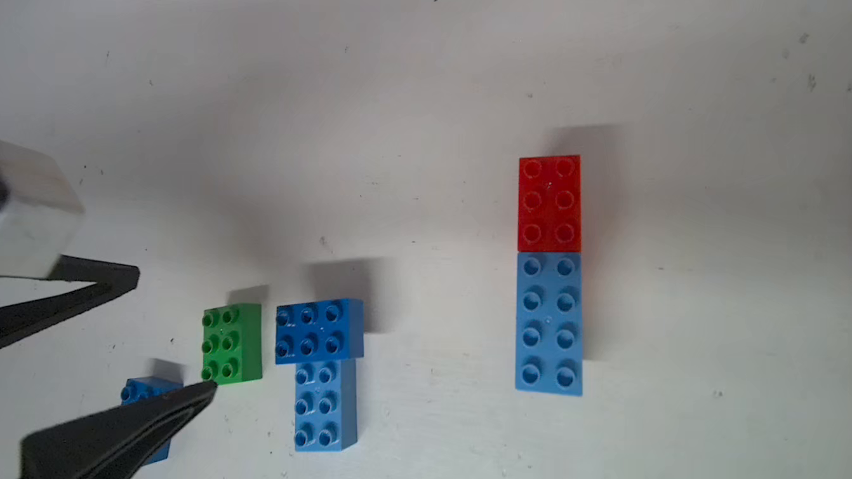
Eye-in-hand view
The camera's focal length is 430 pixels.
the long light blue brick near (548, 324) width across ... 3.1 cm.
the red brick near (548, 202) camera distance ... 22.1 cm.
measured depth of the long light blue brick near (548, 324) ... 20.8 cm.
